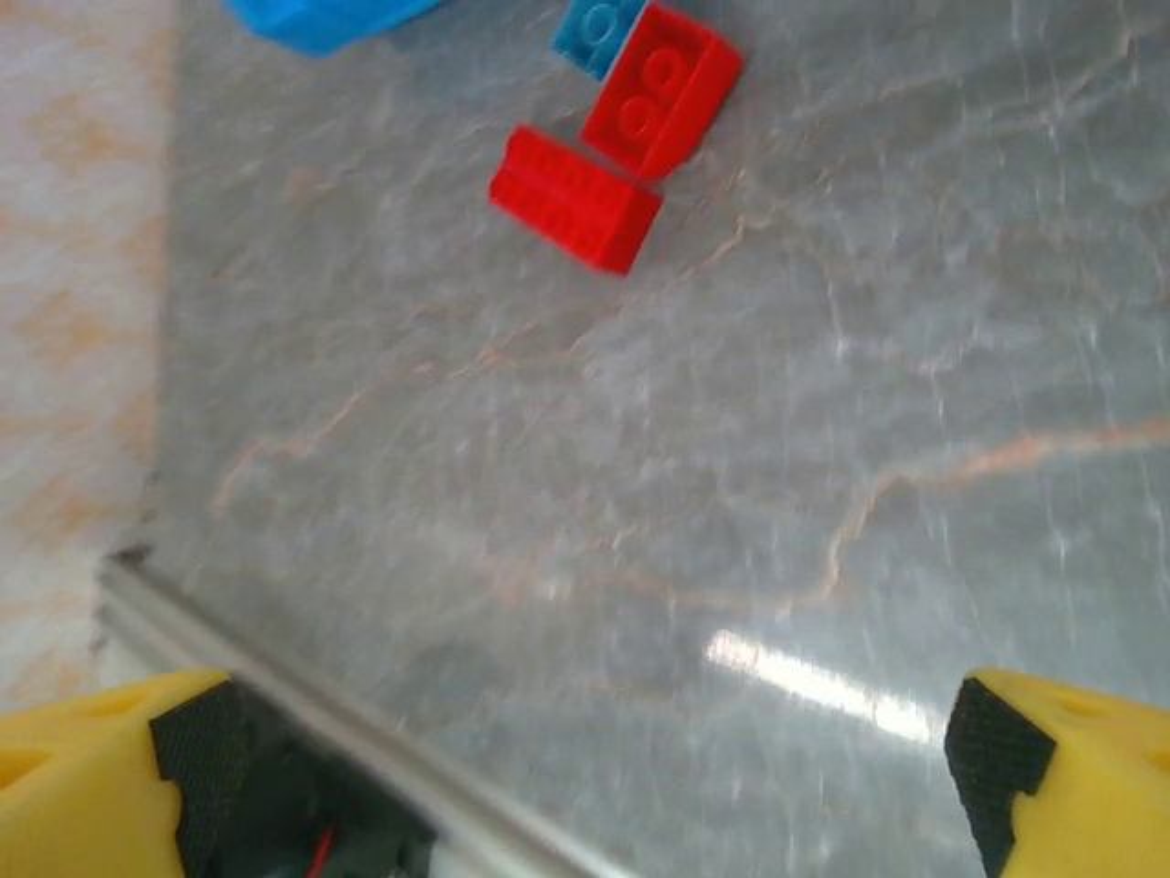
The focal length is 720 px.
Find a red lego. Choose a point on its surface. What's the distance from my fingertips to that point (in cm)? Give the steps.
Where the fingertips would meet: at (595, 702), depth ≈ 9.3 cm
Red lego: at (668, 86), depth ≈ 22.7 cm
Ahead = object depth - fingertip depth = 22.7 - 9.3 = 13.4 cm
Right of the fingertips ≈ 2.4 cm
Down from the fingertips ≈ -14.6 cm
Straight-line distance = √(ahead² + right² + down²) = √(13.4² + 2.4² + (-14.6)²) = 20.0 cm
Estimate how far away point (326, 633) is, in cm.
38.8
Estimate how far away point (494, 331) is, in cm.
30.5
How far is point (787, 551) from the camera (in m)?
0.229
